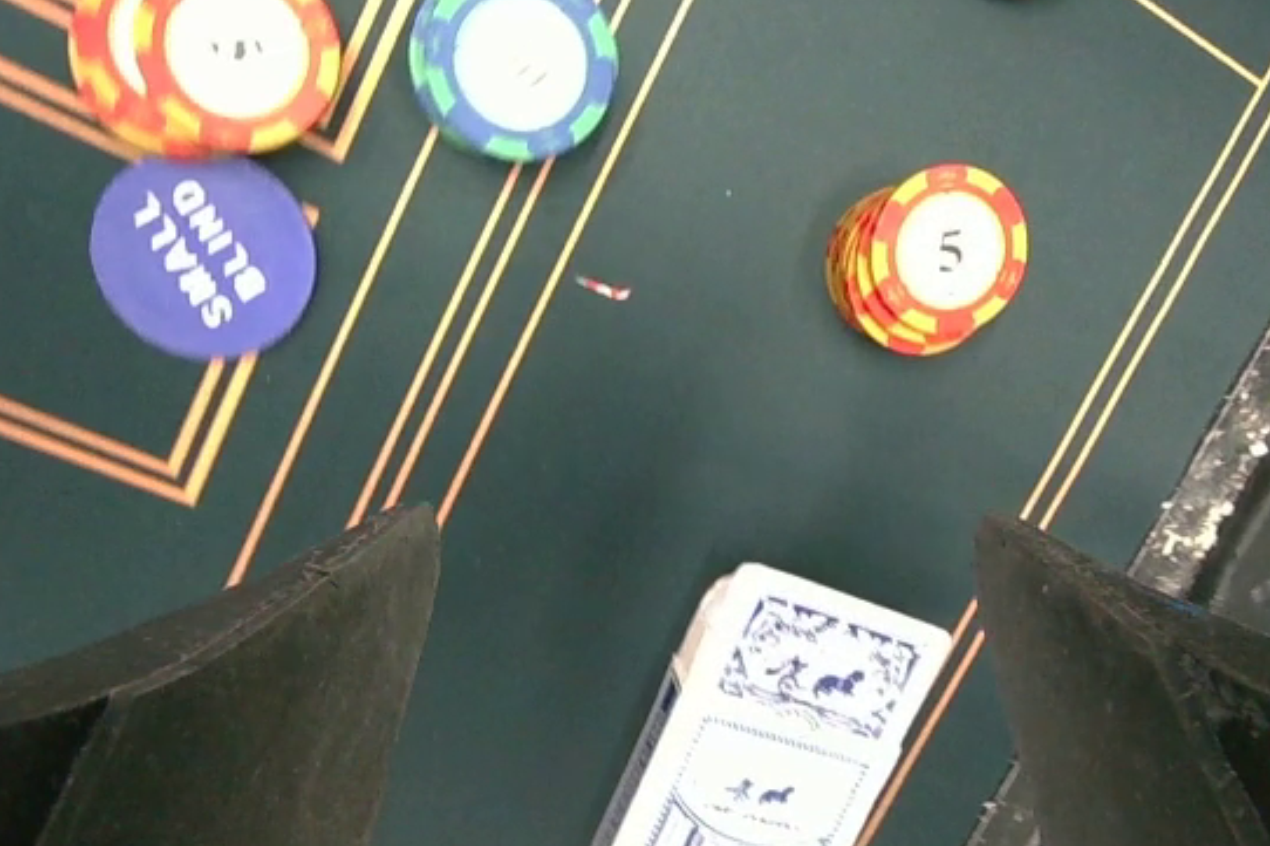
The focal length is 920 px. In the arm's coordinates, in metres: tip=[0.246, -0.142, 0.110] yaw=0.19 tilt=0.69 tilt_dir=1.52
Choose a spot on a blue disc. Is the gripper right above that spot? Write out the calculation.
Blue disc: pixel (511, 59)
Spot straight below the gripper: (638, 416)
Gap right in the picture ~ -0.030 m
Gap up in the picture ~ 0.083 m
Picture right, in the arm's axes = (cos(yaw), sin(yaw)) = (cos(0.19), sin(0.19)) = (0.982, 0.189)
Picture up, in the arm's axes = (-sin(yaw), cos(yaw)) = (-0.189, 0.982)
Move = gap right * picture right + gap up * picture up = -0.030 * (0.982, 0.189) + 0.083 * (-0.189, 0.982) = (-0.045, 0.076) m
Goal = tip + move = (0.246, -0.142) + (-0.045, 0.076) = (0.201, -0.066) m
Distance to move = sqrt((-0.045)**2 + 0.076**2) = 0.088 m
Lined up (within 0.02 m)? 0.088 >= 0.02, so no
